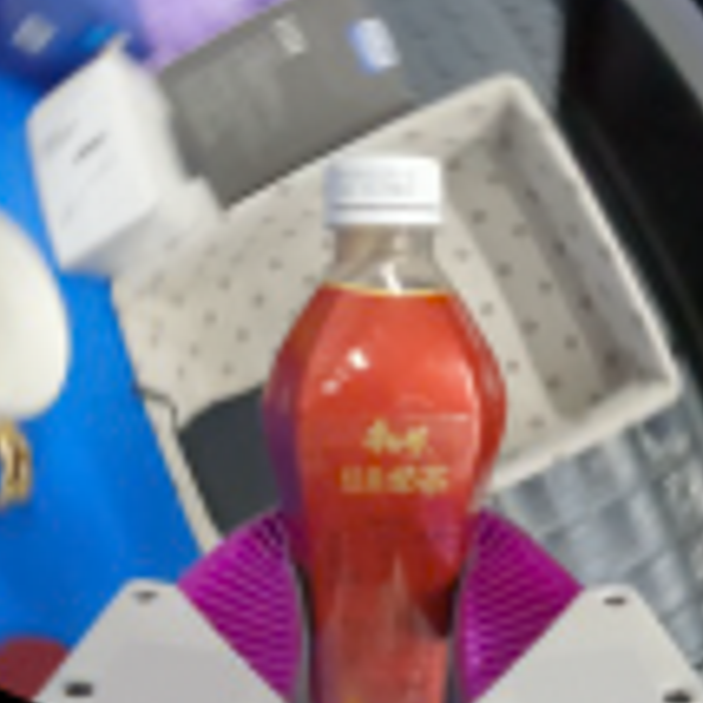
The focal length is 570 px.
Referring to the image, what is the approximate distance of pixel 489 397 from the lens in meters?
0.103

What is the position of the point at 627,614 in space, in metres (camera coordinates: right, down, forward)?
(0.047, 0.048, 0.085)

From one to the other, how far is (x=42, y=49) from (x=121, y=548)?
1.303 feet

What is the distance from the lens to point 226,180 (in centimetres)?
48.6

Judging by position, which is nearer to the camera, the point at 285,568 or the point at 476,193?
the point at 285,568

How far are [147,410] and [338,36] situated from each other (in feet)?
1.160

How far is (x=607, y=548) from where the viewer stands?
0.444 meters

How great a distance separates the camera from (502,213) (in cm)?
45.5

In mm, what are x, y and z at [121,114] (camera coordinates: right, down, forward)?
(-179, -175, 388)

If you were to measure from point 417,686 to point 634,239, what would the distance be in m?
0.559

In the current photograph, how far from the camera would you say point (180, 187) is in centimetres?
43.3

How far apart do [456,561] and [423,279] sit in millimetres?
58

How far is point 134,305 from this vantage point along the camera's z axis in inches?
18.18

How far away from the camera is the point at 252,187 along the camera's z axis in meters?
0.489

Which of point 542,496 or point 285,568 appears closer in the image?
point 285,568

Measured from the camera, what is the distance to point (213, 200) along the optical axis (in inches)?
19.33

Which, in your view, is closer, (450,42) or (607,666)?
(607,666)
